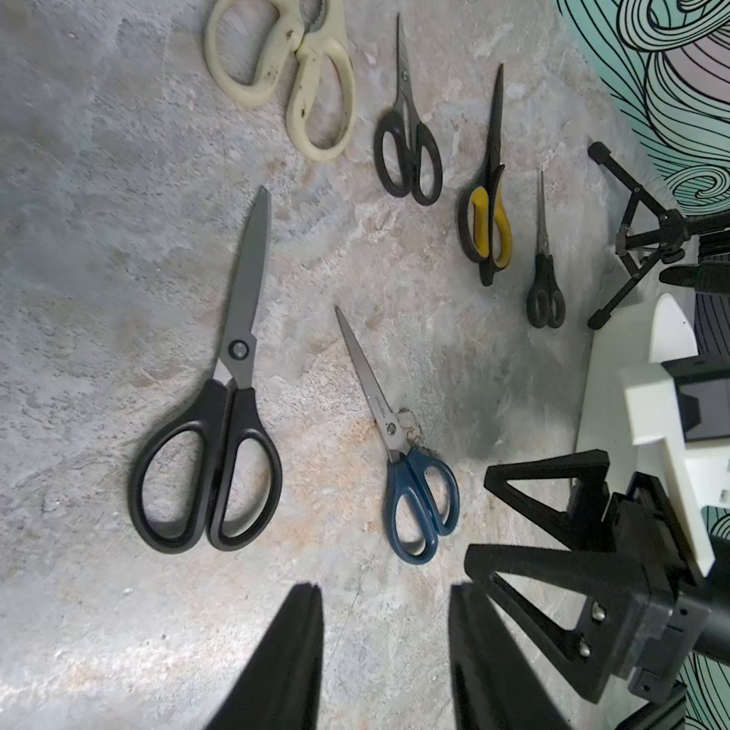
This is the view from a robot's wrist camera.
Question: How much farther forward along the approach axis is the yellow-handled scissors at pixel (x=323, y=44) than the fingertips (centimetres)? Roughly is fine. Format: JSON
Answer: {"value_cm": 22}

Question: Operator question: is the yellow-handled scissors at pixel (x=323, y=44) to the gripper's left in this view? Format: JSON
Answer: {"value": true}

Question: For this frame, decide whether the end effector is aligned with the black-handled scissors at pixel (x=221, y=417) to within 5 cm. Format: JSON
Answer: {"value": false}

Question: Tell me the up/down offset of the yellow-handled scissors at pixel (x=323, y=44) relative to the end effector's line of sight in the wrist image. Measure in centimetres. Roughly is fine. Format: JSON Count up as positive.
Answer: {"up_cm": 14}

